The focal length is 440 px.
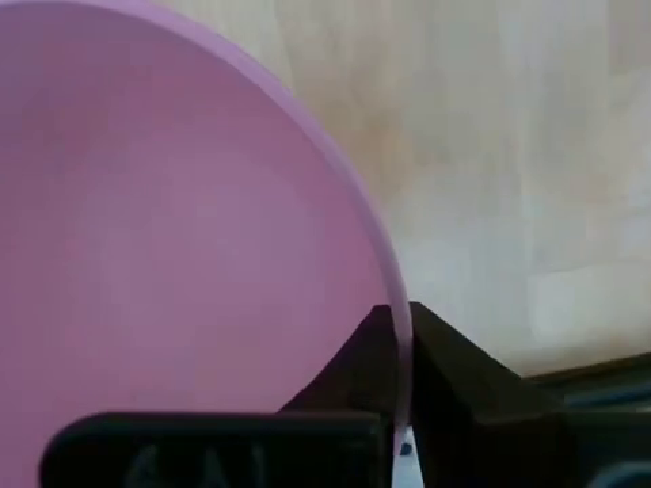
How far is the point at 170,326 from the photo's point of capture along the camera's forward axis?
0.142m

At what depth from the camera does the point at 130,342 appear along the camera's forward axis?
14.1 cm

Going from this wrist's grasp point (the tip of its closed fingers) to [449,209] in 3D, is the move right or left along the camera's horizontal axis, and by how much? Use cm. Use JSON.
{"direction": "right", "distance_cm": 4.3}

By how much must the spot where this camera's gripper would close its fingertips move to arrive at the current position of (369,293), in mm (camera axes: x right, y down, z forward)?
(-5, -6, 5)

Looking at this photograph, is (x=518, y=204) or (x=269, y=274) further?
(x=518, y=204)

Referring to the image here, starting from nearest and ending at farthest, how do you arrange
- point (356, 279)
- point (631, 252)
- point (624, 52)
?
point (356, 279), point (624, 52), point (631, 252)

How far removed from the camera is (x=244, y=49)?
0.189 metres

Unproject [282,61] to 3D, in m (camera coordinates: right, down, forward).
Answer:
(-0.018, -0.078, 0.190)

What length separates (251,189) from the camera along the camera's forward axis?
0.127 m

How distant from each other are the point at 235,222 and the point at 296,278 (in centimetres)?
2.5

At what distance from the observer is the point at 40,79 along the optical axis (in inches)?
4.39

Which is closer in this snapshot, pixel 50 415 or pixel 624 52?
pixel 50 415

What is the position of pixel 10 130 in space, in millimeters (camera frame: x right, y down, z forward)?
(-83, -30, 119)

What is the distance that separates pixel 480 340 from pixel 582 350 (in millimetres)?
58

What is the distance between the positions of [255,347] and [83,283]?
0.057 m

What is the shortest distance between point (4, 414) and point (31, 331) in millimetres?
23

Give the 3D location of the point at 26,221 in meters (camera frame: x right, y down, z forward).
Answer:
(-0.087, -0.006, 0.131)

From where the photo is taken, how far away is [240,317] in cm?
13.9

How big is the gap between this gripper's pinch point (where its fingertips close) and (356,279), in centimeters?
1.5

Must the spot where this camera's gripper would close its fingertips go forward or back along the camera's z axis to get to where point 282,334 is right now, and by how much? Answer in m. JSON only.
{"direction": "forward", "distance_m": 0.026}

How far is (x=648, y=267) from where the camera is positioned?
0.700 feet

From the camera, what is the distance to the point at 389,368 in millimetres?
71

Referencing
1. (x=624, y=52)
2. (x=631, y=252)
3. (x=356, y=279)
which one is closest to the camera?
(x=356, y=279)

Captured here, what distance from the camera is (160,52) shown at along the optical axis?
0.105 m

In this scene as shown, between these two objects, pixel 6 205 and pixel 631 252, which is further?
pixel 631 252

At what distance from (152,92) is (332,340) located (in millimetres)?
82
